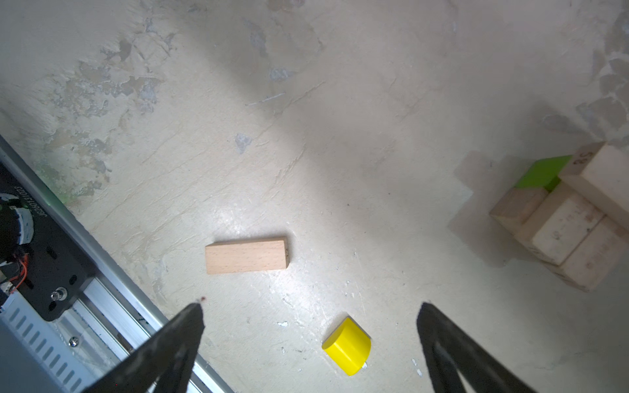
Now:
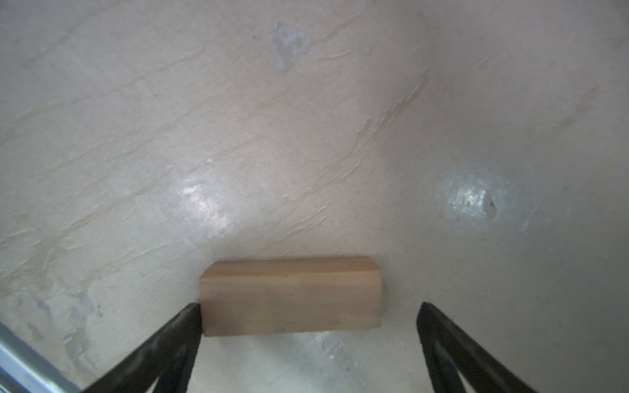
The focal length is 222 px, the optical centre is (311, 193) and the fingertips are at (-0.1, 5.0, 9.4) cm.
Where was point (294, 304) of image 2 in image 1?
[245, 257]
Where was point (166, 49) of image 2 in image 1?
[192, 150]
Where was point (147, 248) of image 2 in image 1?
[186, 238]
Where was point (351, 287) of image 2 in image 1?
[270, 248]
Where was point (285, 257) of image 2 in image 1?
[246, 238]
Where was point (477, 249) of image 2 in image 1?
[344, 229]
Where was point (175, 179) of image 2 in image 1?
[197, 205]
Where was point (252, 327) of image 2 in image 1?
[227, 269]
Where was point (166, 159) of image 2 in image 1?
[193, 197]
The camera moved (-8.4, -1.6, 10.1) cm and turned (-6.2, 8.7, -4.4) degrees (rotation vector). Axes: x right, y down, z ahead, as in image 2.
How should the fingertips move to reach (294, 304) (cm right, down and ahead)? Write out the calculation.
In image 1: (245, 257)
Lens distortion: small
Corrected for the turn = (245, 257) rotated by (6.2, -8.7, 4.4) degrees = (204, 228)
Parallax in x = 204 − 294 = -90 px
Pixels from centre = 204 − 311 = -107 px
Depth = (focal length × move right − pixels from centre × move ahead) ÷ parallax = (222 × (-8.4) − (-107) × 10.1) ÷ (-90) = (-1864.8 − (-1080.7)) ÷ (-90) = -784.1 ÷ (-90) = 8.7 cm
Right of the camera ≈ -0.7 cm
Down from the camera ≈ 4.1 cm
Offset = (right, down, depth) − fingertips = (-0.7, 4.1, 8.7) − (-0.1, 5.0, 9.4) = (-0.6, -0.9, -0.7) cm
Is that point where the fingertips would close? maybe
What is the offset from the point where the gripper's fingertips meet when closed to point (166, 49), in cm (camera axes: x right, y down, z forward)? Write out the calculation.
In image 1: (192, 150)
Lens distortion: small
Corrected for the turn = (192, 150) rotated by (6.2, -8.7, 4.4) degrees = (145, 107)
Parallax in y = 107 − 49 = 58 px
Pixels from centre = 107 − 193 = -86 px
Depth = (focal length × move down − pixels from centre × move ahead) ÷ parallax = (222 × (-1.6) − (-86) × 10.1) ÷ 58 = (-355.2 − (-868.6)) ÷ 58 = 513.4 ÷ 58 = 8.9 cm
Right of the camera ≈ -5.8 cm
Down from the camera ≈ -5.4 cm
Offset = (right, down, depth) − fingertips = (-5.8, -5.4, 8.9) − (-0.1, 5.0, 9.4) = (-5.7, -10.4, -0.5) cm
Is that point where the fingertips would close? no
